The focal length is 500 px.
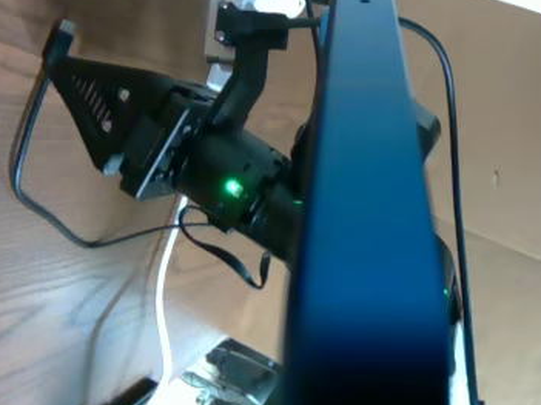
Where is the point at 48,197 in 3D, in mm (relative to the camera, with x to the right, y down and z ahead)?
(-168, -4, 414)

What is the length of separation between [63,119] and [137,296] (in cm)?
28.8

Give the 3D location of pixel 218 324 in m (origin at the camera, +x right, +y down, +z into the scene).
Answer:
(-0.092, 0.225, 0.962)

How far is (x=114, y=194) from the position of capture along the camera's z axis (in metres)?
0.494

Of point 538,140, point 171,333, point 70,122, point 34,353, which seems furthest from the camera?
point 538,140

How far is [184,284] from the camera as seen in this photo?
28.95 inches

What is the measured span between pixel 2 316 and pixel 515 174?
82.3 centimetres

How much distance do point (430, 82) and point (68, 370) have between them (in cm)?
75.4

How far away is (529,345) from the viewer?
90.2cm

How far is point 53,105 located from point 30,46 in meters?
0.050

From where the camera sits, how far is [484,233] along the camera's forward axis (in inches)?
36.15

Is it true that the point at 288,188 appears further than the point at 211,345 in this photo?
No

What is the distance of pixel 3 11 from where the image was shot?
312 millimetres

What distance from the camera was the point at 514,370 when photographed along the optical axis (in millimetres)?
916

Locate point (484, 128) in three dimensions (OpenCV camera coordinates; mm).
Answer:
(408, -141, 902)

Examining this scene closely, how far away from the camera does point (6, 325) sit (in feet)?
1.434

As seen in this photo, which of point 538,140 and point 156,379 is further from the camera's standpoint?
point 538,140

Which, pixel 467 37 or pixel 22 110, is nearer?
pixel 22 110

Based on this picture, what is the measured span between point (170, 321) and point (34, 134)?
429mm

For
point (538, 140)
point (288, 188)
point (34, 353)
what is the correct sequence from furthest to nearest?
point (538, 140) > point (34, 353) > point (288, 188)

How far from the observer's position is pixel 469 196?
92.3 cm

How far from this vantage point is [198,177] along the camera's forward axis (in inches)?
12.08

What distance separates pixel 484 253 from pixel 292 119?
44.9cm
